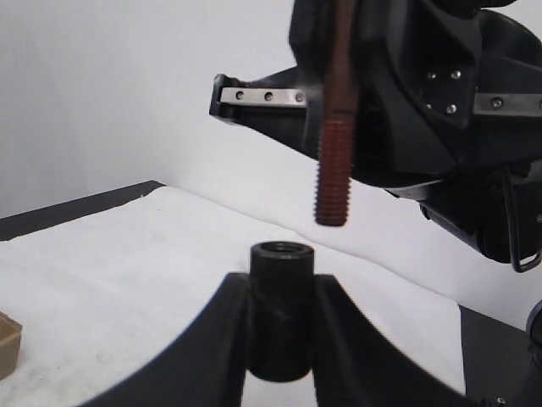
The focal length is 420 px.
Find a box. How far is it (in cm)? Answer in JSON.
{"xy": [7, 343], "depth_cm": 34.4}
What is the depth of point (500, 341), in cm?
63.4
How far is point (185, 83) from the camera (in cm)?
79.5
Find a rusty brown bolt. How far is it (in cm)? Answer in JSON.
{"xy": [334, 170], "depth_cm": 10.8}
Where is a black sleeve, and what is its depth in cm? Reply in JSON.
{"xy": [281, 326], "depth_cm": 10.4}
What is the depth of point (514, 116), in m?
0.151
